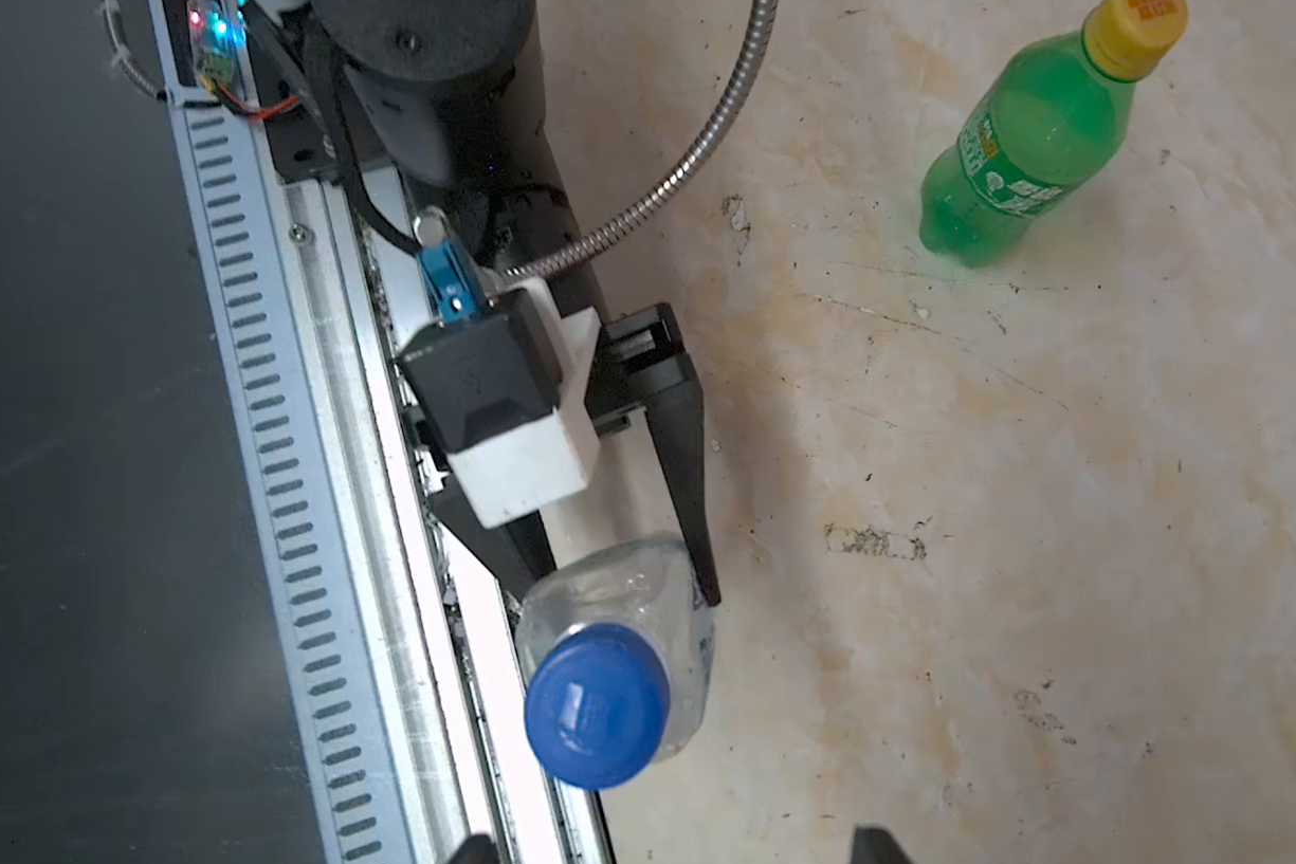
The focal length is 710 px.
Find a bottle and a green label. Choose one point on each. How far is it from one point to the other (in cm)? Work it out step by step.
Bottle: at (1047, 126), depth ~ 30.8 cm
Green label: at (1012, 191), depth ~ 33.6 cm
Gap in the image plane ~ 1.6 cm
Depth gap = 33.6 - 30.8 = 2.8 cm
Straight-line distance = sqrt(gap in the image plane**2 + depth gap**2) = sqrt(1.6**2 + 2.8**2) = 3.2 cm
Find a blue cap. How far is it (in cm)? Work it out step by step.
Pixel: (597, 703)
Edge pixels: (529, 685), (666, 726)
Size in the image = sqrt((666 - 529)**2 + (726 - 685)**2) = 143 px
Physical size ~ 3.1 cm
Distance from the camera = focal length * physical size / size in the image = 710 * 3.1 / 143 = 15.4 cm
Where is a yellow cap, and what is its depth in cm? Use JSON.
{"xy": [1132, 29], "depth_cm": 26.5}
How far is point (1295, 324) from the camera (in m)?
0.430
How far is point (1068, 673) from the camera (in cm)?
39.3
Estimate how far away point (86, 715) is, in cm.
35.2
